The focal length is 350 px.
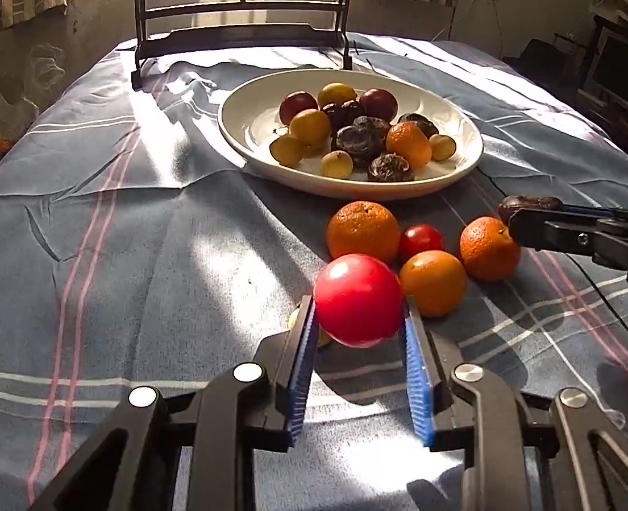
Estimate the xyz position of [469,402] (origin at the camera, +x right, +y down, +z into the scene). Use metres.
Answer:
(0.035, 0.035, 0.071)

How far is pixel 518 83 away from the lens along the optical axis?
57.0 centimetres

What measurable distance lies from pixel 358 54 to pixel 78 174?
0.55m

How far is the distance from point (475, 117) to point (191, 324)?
1.450 ft

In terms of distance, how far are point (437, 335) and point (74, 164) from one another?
0.35 m

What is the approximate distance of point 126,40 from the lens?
958mm

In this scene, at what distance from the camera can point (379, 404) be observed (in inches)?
6.24

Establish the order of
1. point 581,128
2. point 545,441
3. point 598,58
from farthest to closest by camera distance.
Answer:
point 598,58
point 581,128
point 545,441

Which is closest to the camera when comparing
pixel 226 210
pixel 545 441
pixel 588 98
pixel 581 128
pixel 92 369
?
pixel 545 441

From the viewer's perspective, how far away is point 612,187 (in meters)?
0.32

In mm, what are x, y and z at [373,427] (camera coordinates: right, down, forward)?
(26, 82, 150)

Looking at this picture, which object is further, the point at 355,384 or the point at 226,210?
the point at 226,210

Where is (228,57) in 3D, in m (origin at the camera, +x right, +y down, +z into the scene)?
(-0.157, -0.332, 0.520)

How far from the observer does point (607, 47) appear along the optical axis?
3.209 ft

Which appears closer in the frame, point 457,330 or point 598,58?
point 457,330

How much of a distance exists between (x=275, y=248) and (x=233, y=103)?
0.18m

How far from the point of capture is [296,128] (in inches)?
11.27

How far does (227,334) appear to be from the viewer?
184mm

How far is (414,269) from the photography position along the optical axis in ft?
0.60

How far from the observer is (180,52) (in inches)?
18.73

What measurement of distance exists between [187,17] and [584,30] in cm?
178.0

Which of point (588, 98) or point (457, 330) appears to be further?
point (588, 98)

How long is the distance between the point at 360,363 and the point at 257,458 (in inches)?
2.83
